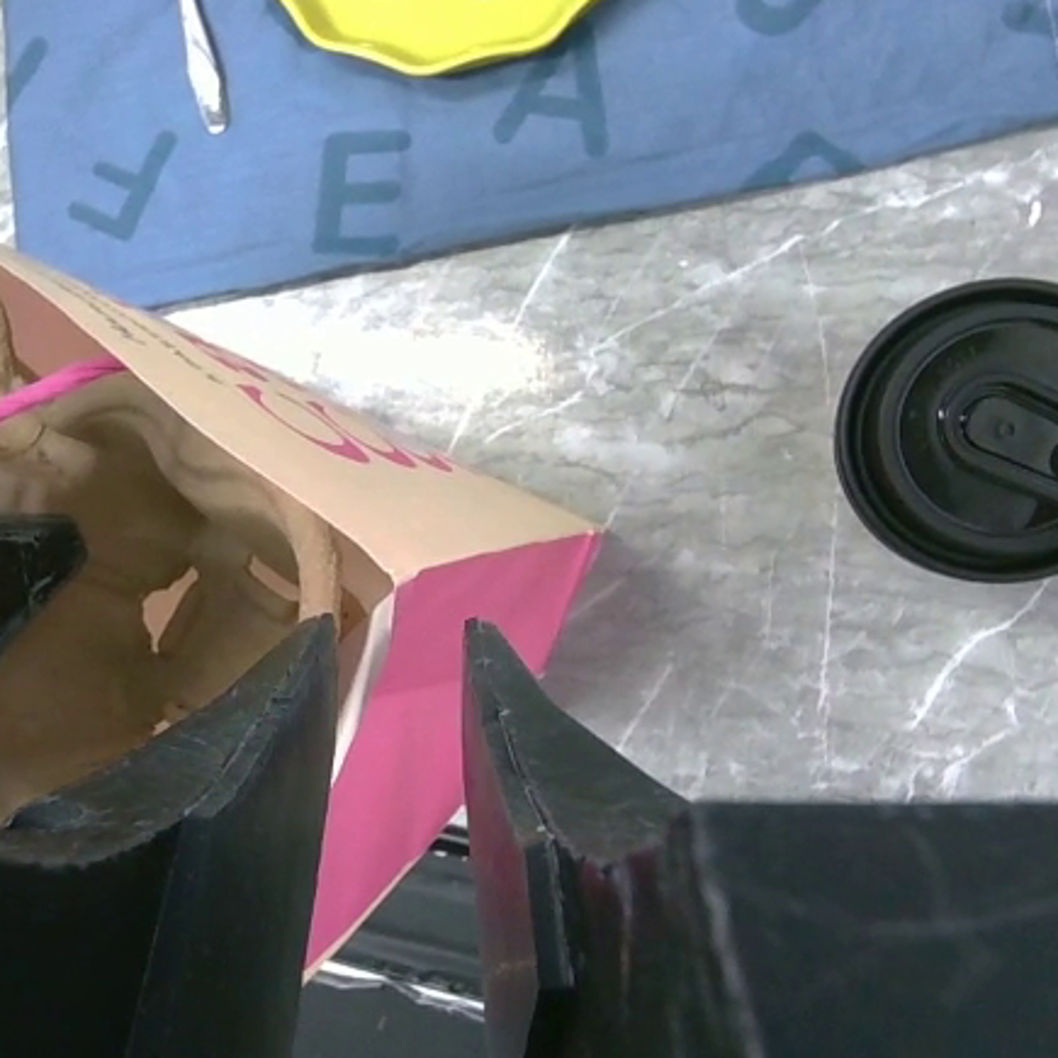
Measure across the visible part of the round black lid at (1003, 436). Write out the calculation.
Actual size ≈ 8.7 cm
Edges: (1003, 280), (1003, 580)
Size in the image = 580 − 280 = 300 px
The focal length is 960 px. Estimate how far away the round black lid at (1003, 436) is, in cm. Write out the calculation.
Distance = focal length × actual size ÷ size in the image = 960 × 8.7 ÷ 300 = 27.8 cm
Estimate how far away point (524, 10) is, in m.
0.397
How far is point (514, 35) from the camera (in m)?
0.398
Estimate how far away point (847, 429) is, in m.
0.291
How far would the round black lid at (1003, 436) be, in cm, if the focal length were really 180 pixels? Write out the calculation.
Distance = focal length × actual size ÷ size in the image = 180 × 8.7 ÷ 300 = 5.2 cm
